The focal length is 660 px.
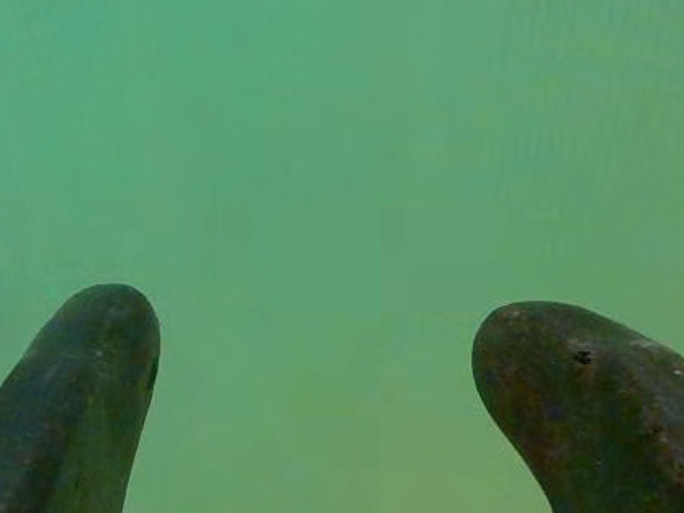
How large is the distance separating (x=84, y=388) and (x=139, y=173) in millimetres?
131

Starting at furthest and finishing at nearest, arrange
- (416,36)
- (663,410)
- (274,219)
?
1. (274,219)
2. (416,36)
3. (663,410)

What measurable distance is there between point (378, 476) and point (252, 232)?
0.106m

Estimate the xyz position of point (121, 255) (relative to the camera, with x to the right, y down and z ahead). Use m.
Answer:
(-0.069, 0.000, 0.201)

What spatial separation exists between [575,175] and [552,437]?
0.117 meters

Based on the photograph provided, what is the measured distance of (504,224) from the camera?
0.193 metres

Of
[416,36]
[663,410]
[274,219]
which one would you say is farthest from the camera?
[274,219]

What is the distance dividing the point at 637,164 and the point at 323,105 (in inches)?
3.31

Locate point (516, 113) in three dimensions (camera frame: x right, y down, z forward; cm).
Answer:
(4.5, -3.7, 17.8)

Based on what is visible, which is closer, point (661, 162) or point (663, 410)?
point (663, 410)

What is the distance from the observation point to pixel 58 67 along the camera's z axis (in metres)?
0.173

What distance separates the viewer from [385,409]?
226mm

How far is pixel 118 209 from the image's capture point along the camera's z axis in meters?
0.193

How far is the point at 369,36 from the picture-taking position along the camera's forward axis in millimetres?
169

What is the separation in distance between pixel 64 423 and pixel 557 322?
0.060 m

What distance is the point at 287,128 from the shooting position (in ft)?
0.592

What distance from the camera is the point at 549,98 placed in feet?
0.576

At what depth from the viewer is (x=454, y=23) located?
0.167 m

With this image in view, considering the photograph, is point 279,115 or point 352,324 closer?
point 279,115

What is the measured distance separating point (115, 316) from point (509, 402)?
0.179 ft

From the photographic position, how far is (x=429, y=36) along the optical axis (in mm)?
169

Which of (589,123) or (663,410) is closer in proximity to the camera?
(663,410)

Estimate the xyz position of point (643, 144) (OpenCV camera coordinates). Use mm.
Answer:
(78, -29, 181)
